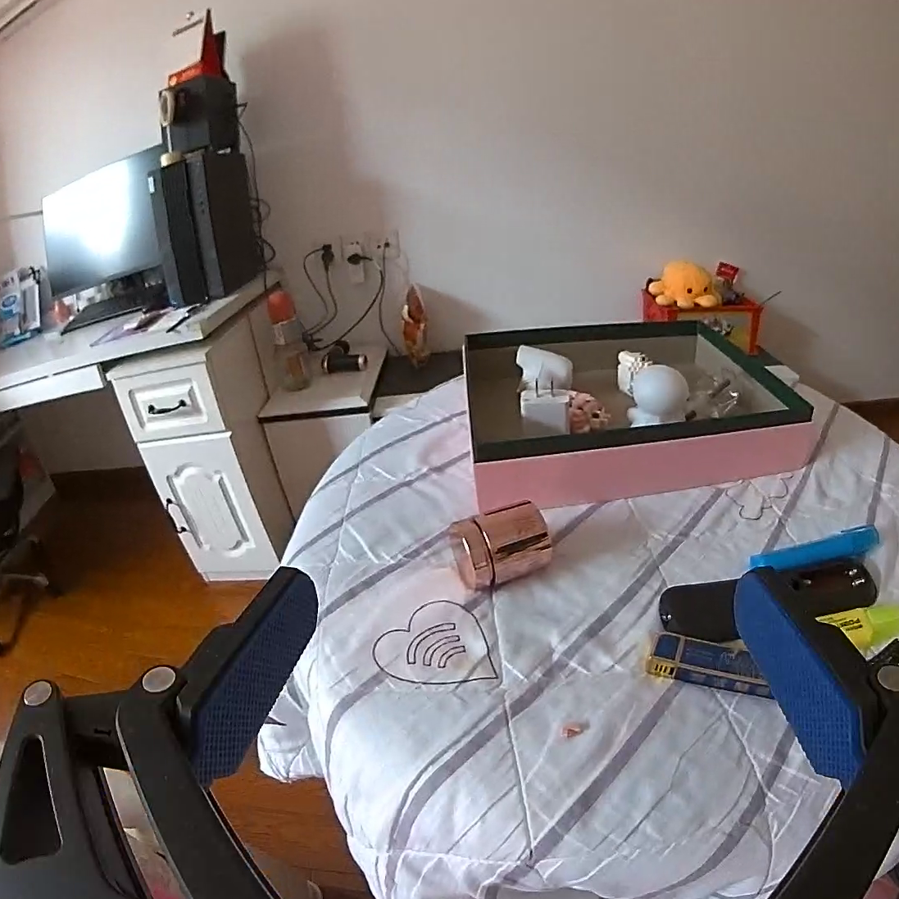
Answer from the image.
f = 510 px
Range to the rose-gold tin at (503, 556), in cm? 28.6
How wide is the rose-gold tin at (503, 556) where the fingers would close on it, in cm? 5.8
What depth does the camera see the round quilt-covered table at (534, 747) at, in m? 0.202
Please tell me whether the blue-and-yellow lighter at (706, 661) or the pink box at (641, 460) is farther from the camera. pink box
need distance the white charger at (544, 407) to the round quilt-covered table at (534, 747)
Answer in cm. 26.3
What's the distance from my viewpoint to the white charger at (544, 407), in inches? 16.0
